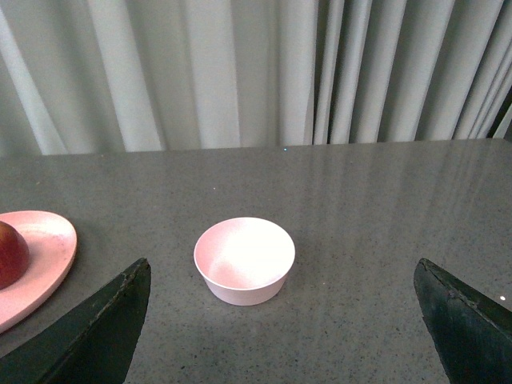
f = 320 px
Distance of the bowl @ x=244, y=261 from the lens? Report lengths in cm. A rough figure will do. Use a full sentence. Along the camera's viewing axis, the bowl @ x=244, y=261 is 43 cm out.
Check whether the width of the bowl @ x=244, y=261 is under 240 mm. Yep
